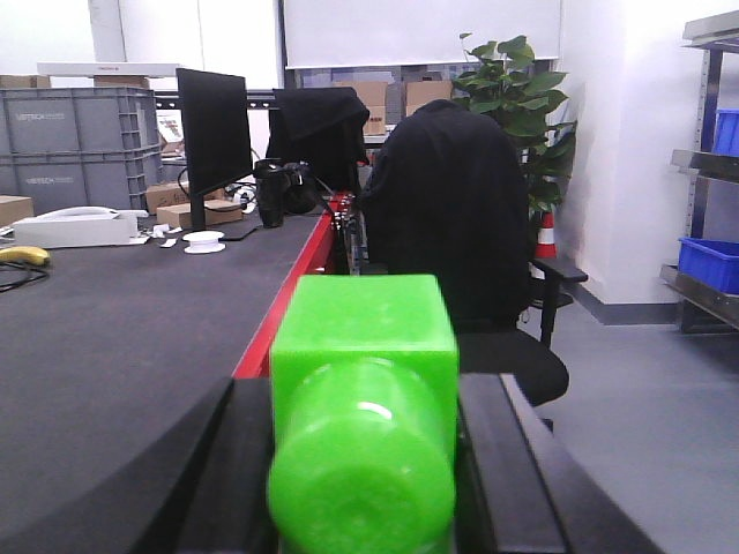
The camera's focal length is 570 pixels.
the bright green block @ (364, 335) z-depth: 9.3 cm
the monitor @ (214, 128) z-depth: 167.1 cm
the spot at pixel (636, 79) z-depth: 273.0 cm
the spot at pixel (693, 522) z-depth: 160.3 cm
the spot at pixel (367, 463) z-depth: 7.7 cm
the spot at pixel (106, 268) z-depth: 143.7 cm
